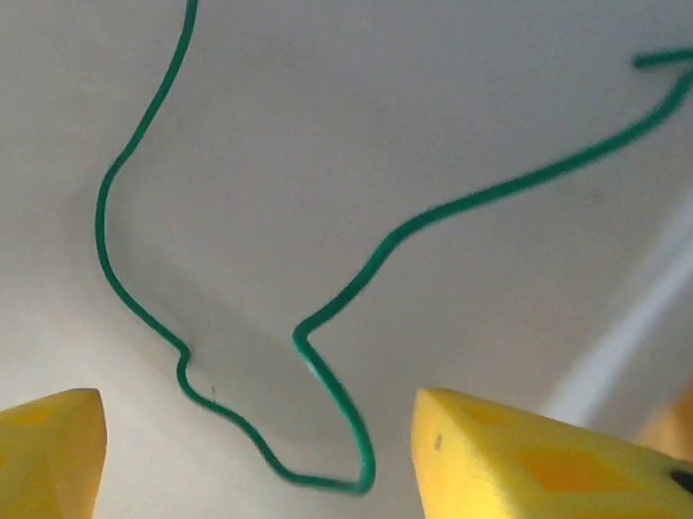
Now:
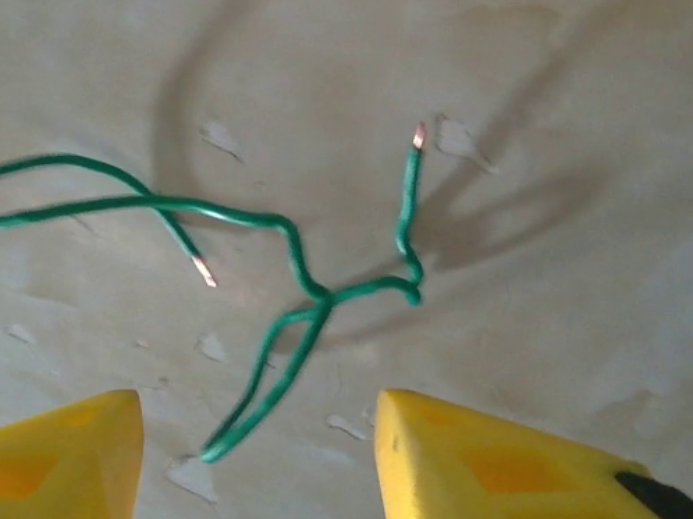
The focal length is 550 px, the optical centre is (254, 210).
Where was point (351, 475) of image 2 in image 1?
out of view
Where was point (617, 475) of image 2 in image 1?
on the gripper
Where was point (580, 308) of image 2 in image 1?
out of view
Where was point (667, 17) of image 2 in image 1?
out of view
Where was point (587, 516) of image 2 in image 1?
on the gripper
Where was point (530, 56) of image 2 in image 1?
out of view
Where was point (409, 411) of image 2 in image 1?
on the gripper
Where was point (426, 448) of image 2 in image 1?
on the gripper
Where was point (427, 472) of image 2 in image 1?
on the gripper
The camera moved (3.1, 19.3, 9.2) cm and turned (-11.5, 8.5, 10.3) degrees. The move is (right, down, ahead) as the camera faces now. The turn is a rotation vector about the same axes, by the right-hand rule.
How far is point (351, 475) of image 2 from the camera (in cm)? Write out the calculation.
Match in image 1: out of view, so can't triangulate
Estimated depth ≈ 14.4 cm
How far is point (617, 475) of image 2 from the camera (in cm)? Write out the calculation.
Match in image 1: it moves with the camera, so can't triangulate
Estimated depth ≈ 6.3 cm
